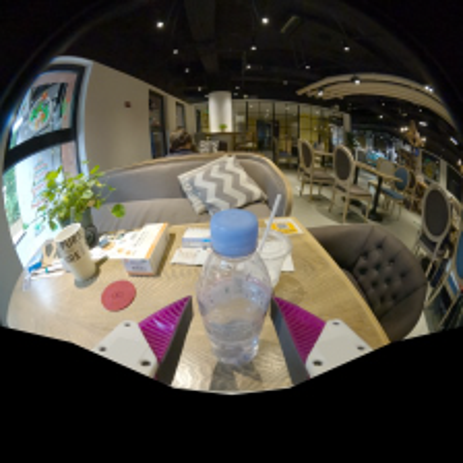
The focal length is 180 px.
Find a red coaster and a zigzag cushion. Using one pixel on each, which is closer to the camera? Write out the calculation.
Red coaster: pixel (116, 296), depth ≈ 30.6 cm
Zigzag cushion: pixel (224, 184), depth ≈ 117.3 cm
Compare the depths: 30.6 < 117.3
Closer to the camera: red coaster
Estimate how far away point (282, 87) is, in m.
4.172
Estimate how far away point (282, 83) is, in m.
3.737
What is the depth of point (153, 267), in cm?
36.8
